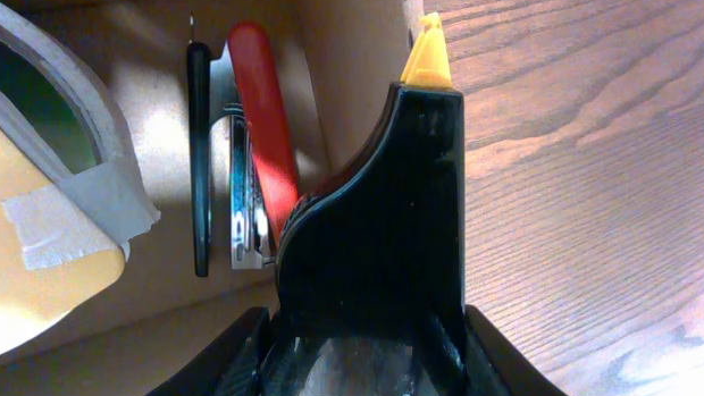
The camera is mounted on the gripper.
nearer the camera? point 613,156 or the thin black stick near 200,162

thin black stick near 200,162

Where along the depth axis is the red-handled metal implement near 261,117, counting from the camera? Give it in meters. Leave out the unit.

0.140

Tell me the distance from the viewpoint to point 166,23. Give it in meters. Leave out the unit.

0.146

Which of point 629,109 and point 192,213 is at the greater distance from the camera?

point 629,109

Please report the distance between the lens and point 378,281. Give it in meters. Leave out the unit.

0.070

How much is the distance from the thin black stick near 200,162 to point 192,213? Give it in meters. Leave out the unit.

0.024

